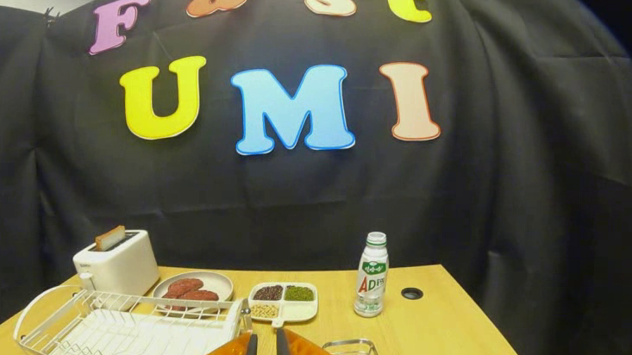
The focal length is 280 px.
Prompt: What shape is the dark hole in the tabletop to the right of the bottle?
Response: Round

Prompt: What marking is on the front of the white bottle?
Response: Green and red lettering

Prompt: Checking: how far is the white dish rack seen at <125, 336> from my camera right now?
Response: 0.368 m

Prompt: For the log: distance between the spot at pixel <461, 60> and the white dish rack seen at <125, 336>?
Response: 1.294 m

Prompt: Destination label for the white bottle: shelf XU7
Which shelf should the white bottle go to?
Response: XU7

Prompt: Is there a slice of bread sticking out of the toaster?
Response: Yes

